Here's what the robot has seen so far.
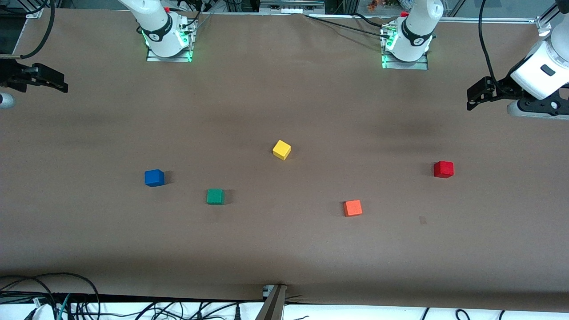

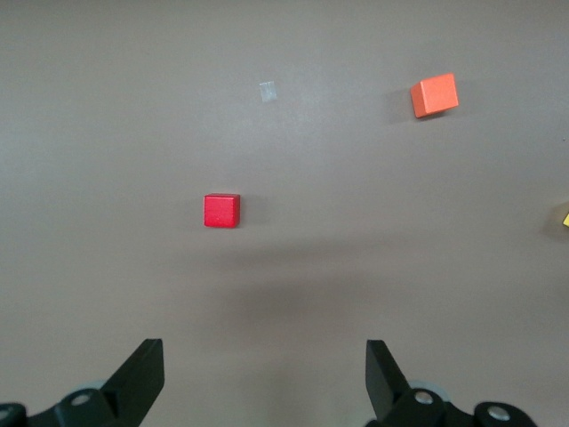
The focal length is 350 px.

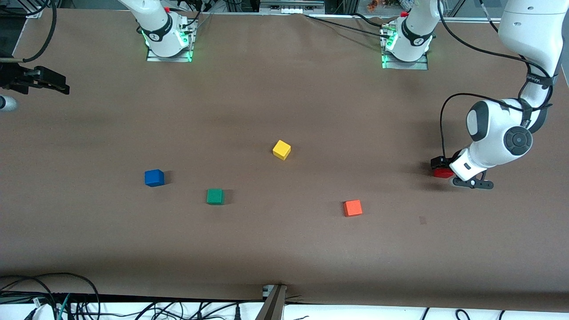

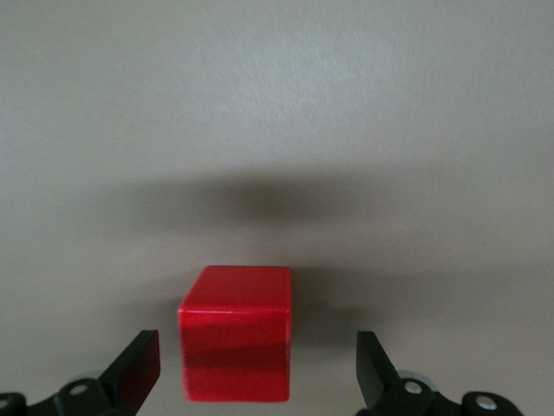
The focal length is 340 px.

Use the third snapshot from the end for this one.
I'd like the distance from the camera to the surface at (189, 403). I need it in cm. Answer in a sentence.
It's roughly 63.8 cm from the lens.

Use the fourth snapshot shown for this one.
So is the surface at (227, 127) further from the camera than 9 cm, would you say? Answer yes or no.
yes

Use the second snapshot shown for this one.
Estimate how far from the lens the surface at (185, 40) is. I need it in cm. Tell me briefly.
Somewhere near 54.5 cm.

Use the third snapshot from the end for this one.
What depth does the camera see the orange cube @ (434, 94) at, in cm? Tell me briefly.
Around 50.9 cm.

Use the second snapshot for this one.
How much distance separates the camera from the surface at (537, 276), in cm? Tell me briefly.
Approximately 58.7 cm.

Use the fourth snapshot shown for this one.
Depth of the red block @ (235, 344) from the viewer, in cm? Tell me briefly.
14.6 cm from the camera.

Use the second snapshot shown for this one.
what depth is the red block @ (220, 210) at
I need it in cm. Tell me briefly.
53.5 cm or so.

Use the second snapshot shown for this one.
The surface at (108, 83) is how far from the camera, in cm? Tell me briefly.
Estimated at 55.7 cm.

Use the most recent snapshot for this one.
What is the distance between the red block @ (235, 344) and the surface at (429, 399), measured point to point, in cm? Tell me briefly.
8.0 cm or so.

